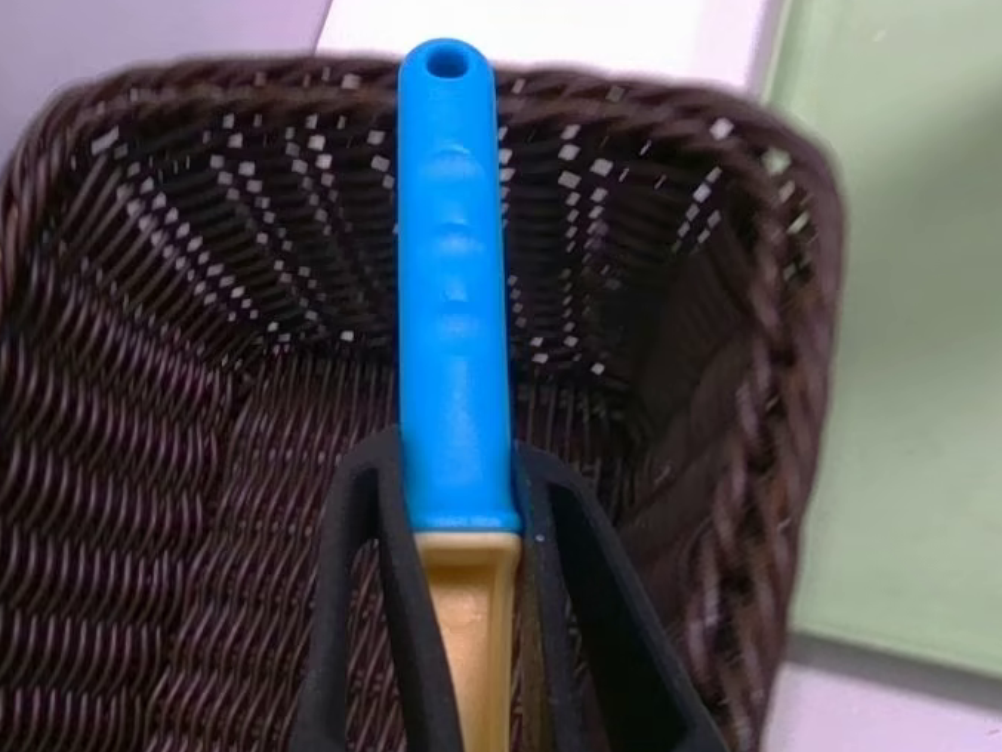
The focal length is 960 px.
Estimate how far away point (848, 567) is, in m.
0.25
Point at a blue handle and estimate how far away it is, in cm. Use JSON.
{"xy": [455, 356], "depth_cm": 12.3}
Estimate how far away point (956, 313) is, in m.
0.26
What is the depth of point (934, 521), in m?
0.24
